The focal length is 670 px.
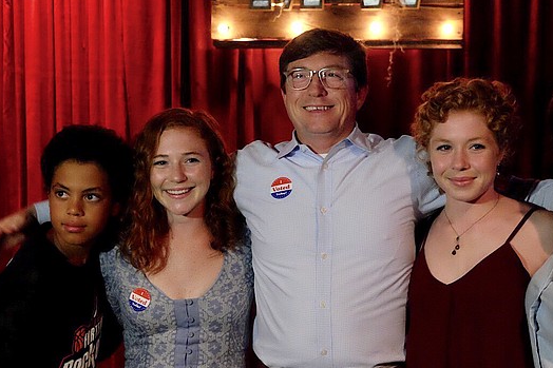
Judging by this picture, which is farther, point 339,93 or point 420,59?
point 420,59

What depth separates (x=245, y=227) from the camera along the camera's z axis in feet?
7.11

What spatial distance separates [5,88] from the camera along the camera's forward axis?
3863 millimetres

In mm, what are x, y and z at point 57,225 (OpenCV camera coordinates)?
(-620, 118, 1934)

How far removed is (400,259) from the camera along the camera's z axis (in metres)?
1.95

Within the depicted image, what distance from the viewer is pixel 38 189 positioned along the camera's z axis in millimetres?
3849

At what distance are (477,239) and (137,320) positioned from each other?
0.99m

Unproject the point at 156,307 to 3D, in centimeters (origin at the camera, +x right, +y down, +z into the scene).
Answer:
(-34, 35, 190)

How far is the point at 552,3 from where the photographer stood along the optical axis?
3.22m

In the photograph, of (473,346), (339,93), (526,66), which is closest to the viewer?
(473,346)

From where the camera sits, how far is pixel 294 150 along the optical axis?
211 centimetres

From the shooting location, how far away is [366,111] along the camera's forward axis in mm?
3526

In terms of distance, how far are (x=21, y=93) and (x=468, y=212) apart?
2.87 meters

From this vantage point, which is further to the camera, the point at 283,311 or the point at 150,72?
the point at 150,72

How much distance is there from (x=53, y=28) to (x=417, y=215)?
2599 millimetres

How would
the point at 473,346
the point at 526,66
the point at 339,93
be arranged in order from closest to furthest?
the point at 473,346, the point at 339,93, the point at 526,66

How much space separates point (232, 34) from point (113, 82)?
0.74 metres

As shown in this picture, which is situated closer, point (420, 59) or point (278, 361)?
point (278, 361)

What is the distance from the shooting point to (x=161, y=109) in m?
3.62

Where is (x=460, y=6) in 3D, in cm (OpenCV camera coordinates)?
(89, -86, 323)

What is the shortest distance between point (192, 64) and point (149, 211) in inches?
69.9

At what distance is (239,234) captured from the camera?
211cm

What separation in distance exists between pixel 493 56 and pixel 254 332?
1.98 metres
